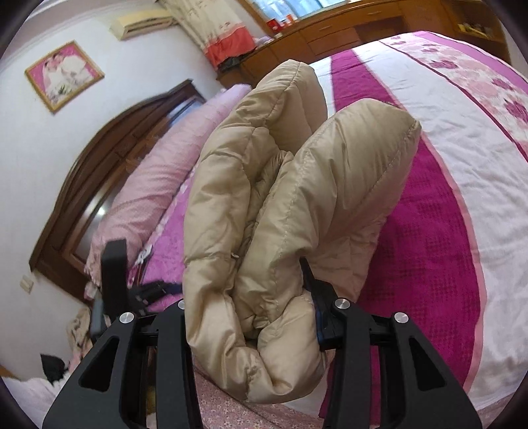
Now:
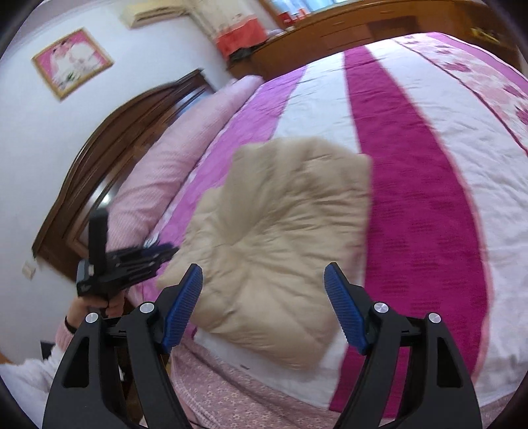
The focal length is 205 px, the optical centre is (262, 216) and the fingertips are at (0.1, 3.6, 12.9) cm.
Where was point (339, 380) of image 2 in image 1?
[327, 386]
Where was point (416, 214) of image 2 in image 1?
[403, 219]
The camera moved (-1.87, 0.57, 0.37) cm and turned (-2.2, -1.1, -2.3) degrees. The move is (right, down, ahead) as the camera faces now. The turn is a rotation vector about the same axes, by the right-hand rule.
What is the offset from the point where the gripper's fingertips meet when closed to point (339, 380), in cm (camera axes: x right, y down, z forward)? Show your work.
Same point in image 1: (327, 386)
Lens distortion: too large to triangulate
Depth by eye ~ 17.4 cm
Right of the camera ~ 9.3 cm
Down from the camera ~ 19.9 cm
Offset = (right, down, depth) - fingertips = (9.3, 19.9, 17.4) - (0.1, 3.6, 12.9) = (9.2, 16.3, 4.5) cm
Is that point where the fingertips would close? no
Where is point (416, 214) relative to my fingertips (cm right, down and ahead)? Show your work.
Same point in image 1: (403, 219)
Lens distortion: too large to triangulate
Depth by eye ~ 23.5 cm
Right of the camera ~ 22.4 cm
Down from the camera ~ -0.2 cm
Offset = (right, down, depth) - fingertips = (22.4, -0.2, 23.5) - (0.1, 3.6, 12.9) = (22.3, -3.8, 10.6) cm
Is that point where the fingertips would close? no
